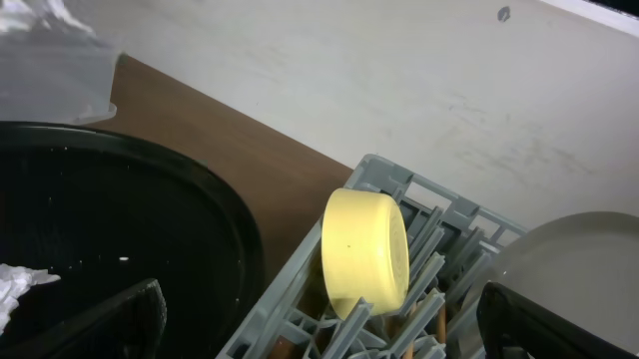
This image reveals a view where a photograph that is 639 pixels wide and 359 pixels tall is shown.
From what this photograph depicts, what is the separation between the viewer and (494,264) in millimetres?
350

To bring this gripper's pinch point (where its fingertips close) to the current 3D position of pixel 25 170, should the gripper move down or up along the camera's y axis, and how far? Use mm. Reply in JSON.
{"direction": "up", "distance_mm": 44}

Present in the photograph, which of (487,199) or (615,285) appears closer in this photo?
(615,285)

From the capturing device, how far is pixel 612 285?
0.245 m

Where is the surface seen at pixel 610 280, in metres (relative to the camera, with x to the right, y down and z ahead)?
(0.227, 0.079, 0.249)

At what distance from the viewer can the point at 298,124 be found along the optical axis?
0.656 m

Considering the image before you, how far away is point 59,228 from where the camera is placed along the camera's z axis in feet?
0.947

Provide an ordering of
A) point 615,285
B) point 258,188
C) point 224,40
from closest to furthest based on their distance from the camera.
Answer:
point 615,285 → point 258,188 → point 224,40

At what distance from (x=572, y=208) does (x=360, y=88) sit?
1.366ft

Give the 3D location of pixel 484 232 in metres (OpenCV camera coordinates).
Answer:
(0.226, 0.073, 0.433)

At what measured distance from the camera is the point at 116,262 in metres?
0.279

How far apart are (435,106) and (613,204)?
325 millimetres

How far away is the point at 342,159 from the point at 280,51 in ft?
0.788

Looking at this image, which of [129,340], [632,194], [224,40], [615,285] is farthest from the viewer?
[224,40]

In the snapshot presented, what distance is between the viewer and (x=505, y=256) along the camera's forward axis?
346mm

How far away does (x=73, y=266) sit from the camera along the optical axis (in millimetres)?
262

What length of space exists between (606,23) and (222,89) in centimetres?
64.9

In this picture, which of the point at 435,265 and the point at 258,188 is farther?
the point at 258,188

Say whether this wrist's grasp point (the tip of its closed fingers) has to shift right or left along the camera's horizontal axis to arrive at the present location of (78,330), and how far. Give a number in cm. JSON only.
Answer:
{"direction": "left", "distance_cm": 4.8}

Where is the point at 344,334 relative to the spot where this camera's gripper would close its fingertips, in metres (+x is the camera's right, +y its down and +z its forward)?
(0.020, 0.075, 0.133)

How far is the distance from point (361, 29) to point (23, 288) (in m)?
0.551

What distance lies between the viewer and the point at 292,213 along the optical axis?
44.4 centimetres

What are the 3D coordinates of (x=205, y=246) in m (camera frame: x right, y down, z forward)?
(-0.115, 0.070, 0.332)

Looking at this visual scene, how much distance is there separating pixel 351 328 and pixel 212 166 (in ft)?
1.081

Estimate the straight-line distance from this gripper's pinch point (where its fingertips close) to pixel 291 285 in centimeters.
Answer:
11.6

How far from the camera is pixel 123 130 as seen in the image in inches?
18.34
